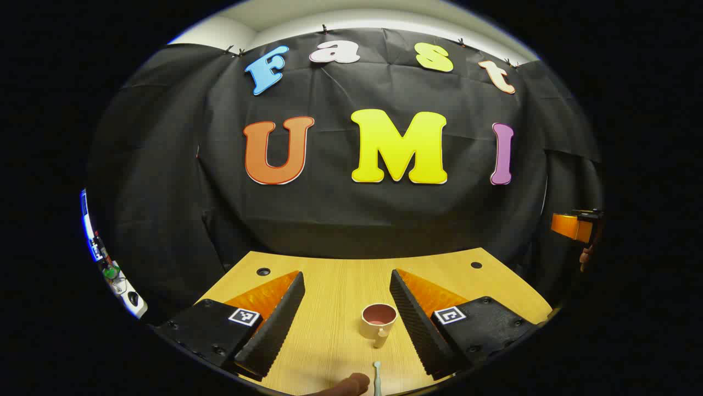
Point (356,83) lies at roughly 54.2 cm from the camera.
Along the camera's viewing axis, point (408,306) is 9.5 cm out.
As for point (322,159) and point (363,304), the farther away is point (322,159).
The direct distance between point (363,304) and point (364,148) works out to 55.9 cm.
